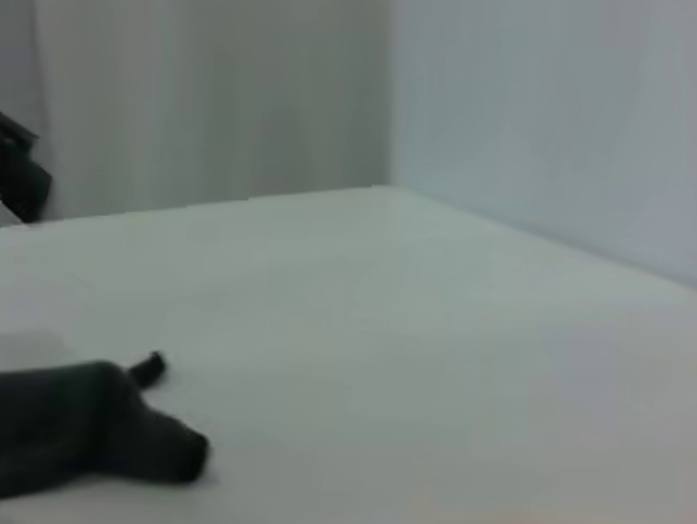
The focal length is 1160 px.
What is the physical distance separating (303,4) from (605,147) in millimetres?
578

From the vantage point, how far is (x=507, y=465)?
1.484 ft

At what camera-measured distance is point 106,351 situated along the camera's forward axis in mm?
557

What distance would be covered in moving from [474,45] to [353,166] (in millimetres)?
393

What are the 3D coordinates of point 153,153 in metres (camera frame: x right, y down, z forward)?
(-0.255, -0.143, 1.512)

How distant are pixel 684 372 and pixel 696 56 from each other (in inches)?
7.22

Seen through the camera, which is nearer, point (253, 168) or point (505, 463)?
point (505, 463)

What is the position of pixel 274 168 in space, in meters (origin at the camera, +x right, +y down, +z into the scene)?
(-0.082, -0.104, 1.292)

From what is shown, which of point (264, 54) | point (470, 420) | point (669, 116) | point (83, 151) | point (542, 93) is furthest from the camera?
point (83, 151)

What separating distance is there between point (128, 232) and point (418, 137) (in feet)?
0.764

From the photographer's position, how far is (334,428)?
0.479 metres

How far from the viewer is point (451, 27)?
2.661 feet

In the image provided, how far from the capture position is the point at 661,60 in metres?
0.657

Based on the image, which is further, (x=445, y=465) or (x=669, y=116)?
(x=669, y=116)

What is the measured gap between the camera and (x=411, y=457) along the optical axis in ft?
1.495

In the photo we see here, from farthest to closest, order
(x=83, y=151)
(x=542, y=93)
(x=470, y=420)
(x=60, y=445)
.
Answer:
(x=83, y=151), (x=542, y=93), (x=470, y=420), (x=60, y=445)

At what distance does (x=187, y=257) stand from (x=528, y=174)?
0.227m

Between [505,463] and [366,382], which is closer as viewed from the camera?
[505,463]

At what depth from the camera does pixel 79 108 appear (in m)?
1.665

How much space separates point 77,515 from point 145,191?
1.179 m

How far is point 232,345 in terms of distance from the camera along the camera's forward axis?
56.8cm

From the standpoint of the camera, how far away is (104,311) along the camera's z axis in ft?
2.011

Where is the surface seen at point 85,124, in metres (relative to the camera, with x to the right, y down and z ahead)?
(-0.378, -0.199, 1.663)
